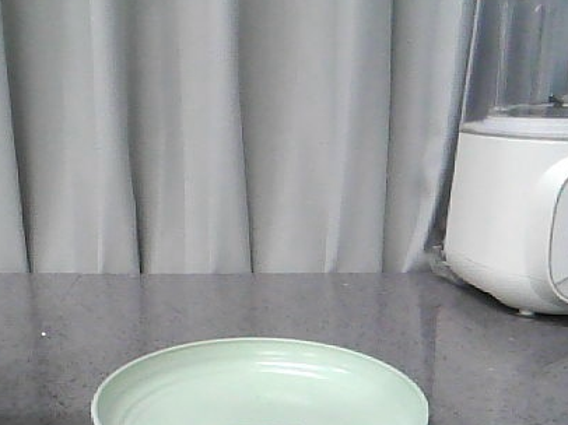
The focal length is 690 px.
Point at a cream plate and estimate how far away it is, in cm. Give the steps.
Position in the image: (160, 411)
Edge pixels: (93, 416), (427, 416)
Size in the image = 427 - 93 = 334 px
Actual size ~ 18.6 cm
Distance from the camera = focal length * actual size / size in the image = 690 * 18.6 / 334 = 38.4 cm
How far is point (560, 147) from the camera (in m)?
0.580
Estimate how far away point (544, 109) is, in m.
0.647
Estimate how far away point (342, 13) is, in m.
0.709
